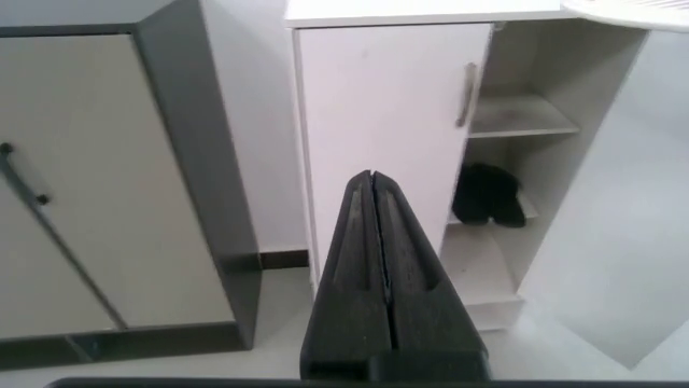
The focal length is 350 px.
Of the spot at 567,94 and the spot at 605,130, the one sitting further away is the spot at 567,94.
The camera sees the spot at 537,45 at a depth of 769 mm.
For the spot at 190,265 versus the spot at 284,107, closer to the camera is the spot at 190,265.
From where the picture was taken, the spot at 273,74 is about 761 mm away.
